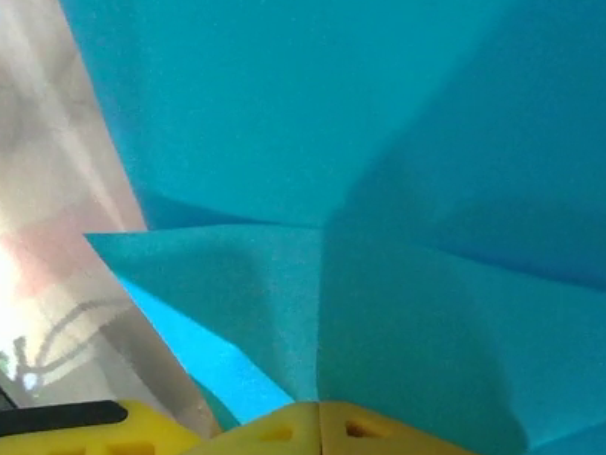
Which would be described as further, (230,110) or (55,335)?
(55,335)

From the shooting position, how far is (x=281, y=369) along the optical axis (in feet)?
0.306

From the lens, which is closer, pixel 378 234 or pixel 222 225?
pixel 378 234

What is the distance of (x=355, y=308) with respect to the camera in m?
0.073

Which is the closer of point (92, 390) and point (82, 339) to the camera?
point (82, 339)

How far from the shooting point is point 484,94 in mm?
49

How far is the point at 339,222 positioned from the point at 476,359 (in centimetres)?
2.1

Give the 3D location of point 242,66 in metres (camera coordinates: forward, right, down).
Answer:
(0.069, -0.007, -0.019)

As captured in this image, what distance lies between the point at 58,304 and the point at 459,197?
16.7 centimetres

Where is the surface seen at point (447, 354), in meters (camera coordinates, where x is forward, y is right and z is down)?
(0.065, 0.016, 0.014)

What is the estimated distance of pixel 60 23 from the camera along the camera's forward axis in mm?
104

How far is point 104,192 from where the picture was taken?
12.2cm

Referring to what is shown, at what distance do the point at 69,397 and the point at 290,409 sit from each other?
0.194 metres

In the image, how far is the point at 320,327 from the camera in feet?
0.263

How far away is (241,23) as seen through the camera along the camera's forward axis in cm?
6.7

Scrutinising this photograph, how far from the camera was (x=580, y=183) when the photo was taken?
1.82 inches

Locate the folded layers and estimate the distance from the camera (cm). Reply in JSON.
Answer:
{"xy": [438, 34], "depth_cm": 4.9}
